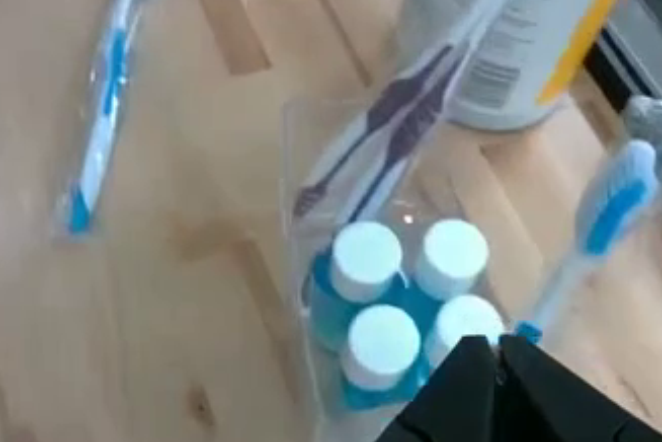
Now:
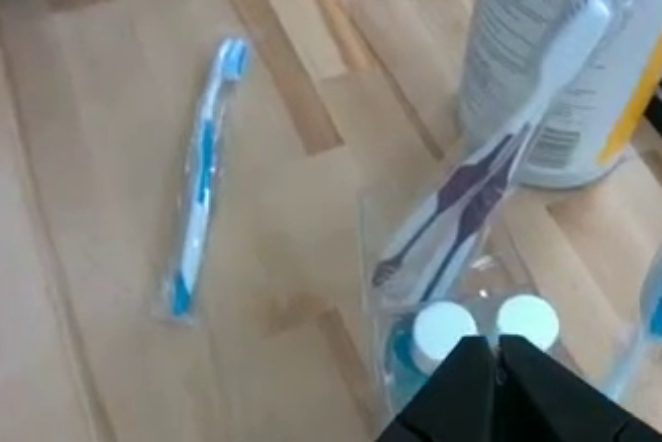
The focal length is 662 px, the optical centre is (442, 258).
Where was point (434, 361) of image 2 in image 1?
[355, 283]
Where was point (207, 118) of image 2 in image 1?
[118, 26]
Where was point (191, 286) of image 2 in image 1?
[91, 204]
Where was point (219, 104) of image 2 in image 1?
[133, 12]
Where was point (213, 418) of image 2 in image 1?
[110, 346]
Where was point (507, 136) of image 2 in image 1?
[445, 48]
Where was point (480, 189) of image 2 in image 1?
[413, 110]
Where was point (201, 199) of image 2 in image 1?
[107, 111]
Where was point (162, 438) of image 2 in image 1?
[50, 366]
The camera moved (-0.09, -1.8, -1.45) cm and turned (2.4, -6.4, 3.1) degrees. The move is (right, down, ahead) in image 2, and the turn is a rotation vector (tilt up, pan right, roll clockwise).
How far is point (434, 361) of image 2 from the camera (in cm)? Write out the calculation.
Same point in image 1: (355, 283)
Lens distortion: small
Without the rotation = (355, 283) rotated by (-2.4, 6.4, -3.1) degrees = (432, 313)
Parallax in y = 313 - 361 = -48 px
Pixels from centre = 313 - 258 = 55 px
Depth = (focal length * move down - pixels from centre * move ahead) / parallax = (662 * (-1.8) - 55 * (-1.45)) / (-48) = (-1191.6 - (-79.75)) / (-48) = -1111.85 / (-48) = 23.2 cm
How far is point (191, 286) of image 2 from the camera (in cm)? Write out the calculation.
Same point in image 1: (91, 204)
Lens distortion: small
Without the rotation = (91, 204) rotated by (-2.4, 6.4, -3.1) degrees = (180, 250)
Parallax in y = 250 - 286 = -36 px
Pixels from centre = 250 - 258 = -8 px
Depth = (focal length * move down - pixels from centre * move ahead) / parallax = (662 * (-1.8) - (-8) * (-1.45)) / (-36) = (-1191.6 - 11.6) / (-36) = -1203.2 / (-36) = 33.4 cm
